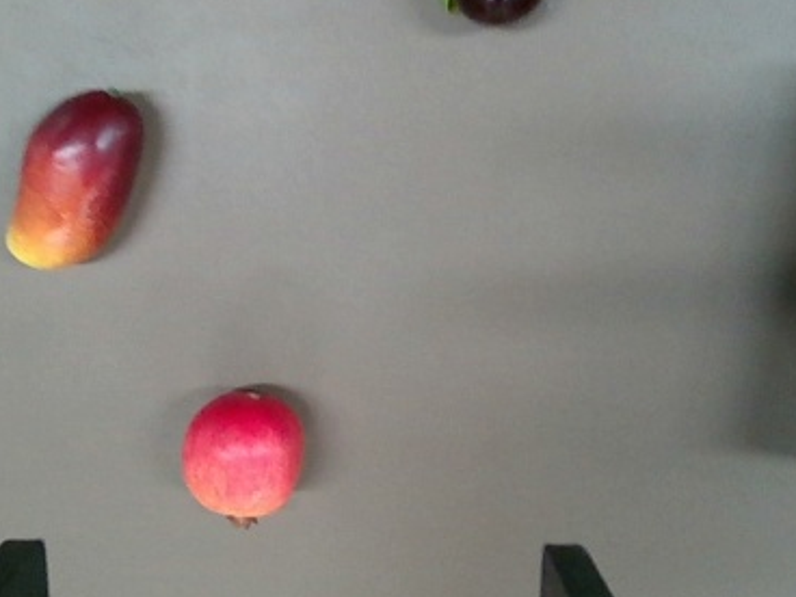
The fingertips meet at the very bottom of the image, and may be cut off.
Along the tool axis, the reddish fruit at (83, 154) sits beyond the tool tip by 33cm.
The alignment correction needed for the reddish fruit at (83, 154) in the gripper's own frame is 14cm left and 10cm up.
